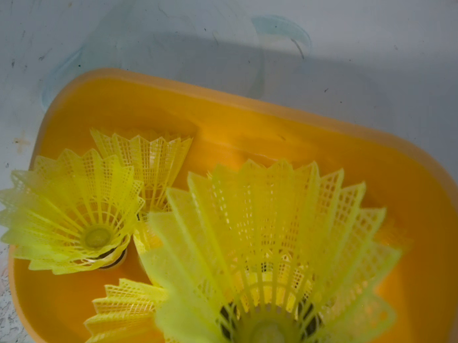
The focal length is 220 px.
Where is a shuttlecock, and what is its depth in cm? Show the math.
Position in the image: (72, 202)
Endpoints: (63, 152), (72, 272)
Span in the image = √((72 − 63)² + (272 − 152)²) = 120 px
Actual span ≈ 6.7 cm
Depth = focal length × actual span ÷ span in the image = 220 × 6.7 ÷ 120 = 12.3 cm
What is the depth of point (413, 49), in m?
0.16
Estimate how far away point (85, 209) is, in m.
0.14
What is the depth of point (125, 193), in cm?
14.2
